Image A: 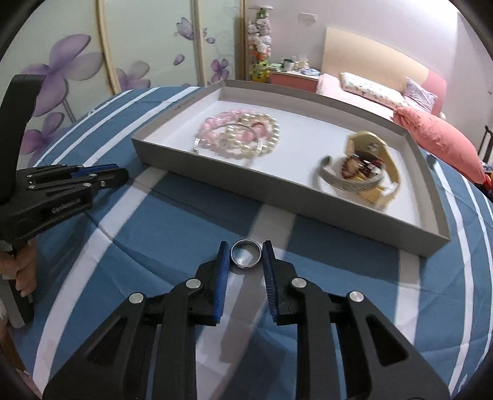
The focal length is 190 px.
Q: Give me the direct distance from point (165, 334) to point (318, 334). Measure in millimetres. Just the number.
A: 51
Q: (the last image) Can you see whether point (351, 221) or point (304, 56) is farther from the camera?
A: point (304, 56)
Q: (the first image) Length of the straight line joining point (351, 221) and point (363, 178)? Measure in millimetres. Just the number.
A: 48
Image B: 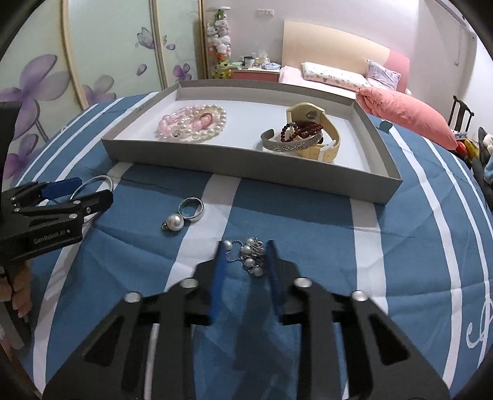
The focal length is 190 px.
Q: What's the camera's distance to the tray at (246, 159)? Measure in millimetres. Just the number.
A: 153
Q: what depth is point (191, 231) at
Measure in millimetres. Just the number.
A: 138
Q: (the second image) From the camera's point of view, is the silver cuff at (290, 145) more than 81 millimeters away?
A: Yep.
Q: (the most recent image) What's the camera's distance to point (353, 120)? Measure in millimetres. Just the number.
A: 251
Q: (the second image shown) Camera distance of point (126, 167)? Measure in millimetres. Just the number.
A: 189
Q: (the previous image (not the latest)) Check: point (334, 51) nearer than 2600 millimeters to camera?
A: Yep.
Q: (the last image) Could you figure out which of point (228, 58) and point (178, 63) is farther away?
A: point (228, 58)
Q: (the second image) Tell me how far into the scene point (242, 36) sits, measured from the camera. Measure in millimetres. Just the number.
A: 1472
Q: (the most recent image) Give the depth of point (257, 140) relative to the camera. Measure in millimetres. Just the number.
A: 213
